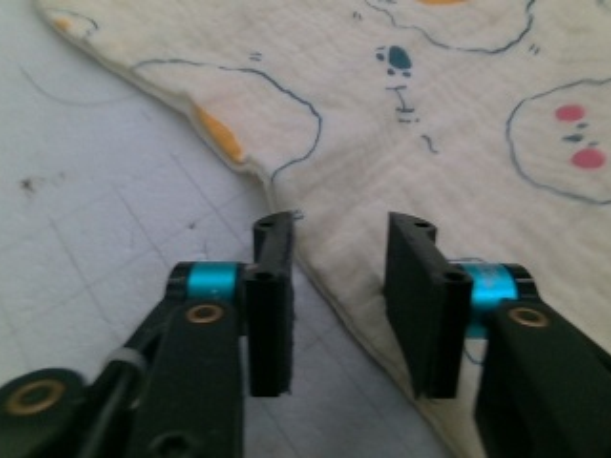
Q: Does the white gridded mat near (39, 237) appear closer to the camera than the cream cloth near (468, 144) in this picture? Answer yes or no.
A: yes
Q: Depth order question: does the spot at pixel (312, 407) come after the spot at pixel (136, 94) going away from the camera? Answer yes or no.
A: no
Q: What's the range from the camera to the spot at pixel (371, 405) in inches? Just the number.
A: 3.9
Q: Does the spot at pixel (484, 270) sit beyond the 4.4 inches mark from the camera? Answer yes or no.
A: no
